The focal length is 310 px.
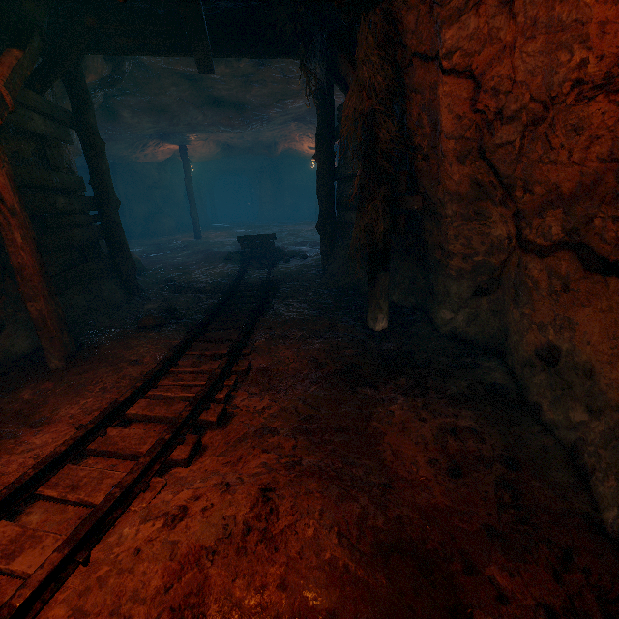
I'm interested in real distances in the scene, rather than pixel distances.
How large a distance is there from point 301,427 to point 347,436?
1.31ft

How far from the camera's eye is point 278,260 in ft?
32.0

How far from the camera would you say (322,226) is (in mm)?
6523

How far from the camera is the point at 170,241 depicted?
17.1 meters

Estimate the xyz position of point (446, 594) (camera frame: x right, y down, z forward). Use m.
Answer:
(0.62, 1.30, 1.41)

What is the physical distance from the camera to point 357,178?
152 inches

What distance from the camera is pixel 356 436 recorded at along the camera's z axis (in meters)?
2.58

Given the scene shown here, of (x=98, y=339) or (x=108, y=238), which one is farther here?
(x=108, y=238)

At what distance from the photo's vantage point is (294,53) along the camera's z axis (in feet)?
17.2

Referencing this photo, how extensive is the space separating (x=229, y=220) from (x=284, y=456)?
3400 centimetres

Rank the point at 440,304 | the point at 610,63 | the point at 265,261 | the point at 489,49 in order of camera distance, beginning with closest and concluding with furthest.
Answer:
the point at 610,63 < the point at 489,49 < the point at 440,304 < the point at 265,261

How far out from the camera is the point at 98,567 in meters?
1.59

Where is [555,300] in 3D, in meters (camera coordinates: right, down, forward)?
(1.95, -0.07, 2.46)

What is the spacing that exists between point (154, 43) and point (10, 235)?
12.3 ft

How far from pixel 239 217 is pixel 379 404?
3523cm

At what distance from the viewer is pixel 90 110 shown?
5184 millimetres

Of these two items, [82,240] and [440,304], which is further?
[82,240]

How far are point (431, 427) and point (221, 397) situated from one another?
1904 mm

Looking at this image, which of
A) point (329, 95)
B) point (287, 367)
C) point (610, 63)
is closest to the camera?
point (610, 63)

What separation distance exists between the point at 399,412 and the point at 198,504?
176cm

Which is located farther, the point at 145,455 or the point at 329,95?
the point at 329,95

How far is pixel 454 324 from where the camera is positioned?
4.00m

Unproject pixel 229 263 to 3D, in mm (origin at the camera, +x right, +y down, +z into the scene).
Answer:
(-2447, -1409, 9492)
